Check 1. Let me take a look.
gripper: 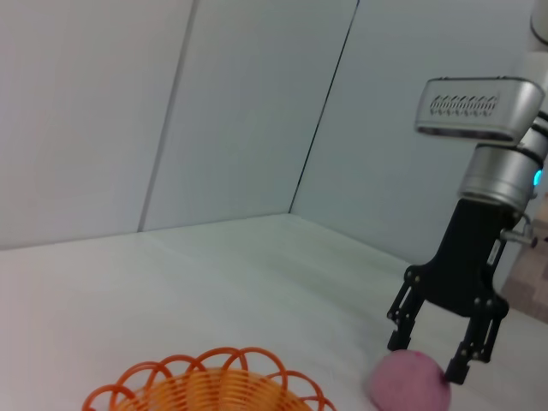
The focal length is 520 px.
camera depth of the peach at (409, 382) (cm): 39.7
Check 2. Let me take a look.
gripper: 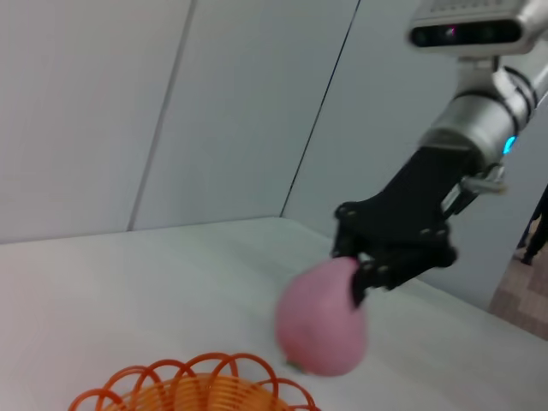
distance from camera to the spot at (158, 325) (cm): 43.1
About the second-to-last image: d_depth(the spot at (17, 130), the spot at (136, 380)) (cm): 9.0
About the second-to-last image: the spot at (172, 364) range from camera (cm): 38.5
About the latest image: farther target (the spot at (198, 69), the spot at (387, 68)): spot at (387, 68)
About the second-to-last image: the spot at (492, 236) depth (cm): 40.0
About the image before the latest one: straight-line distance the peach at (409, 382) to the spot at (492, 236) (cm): 12.8
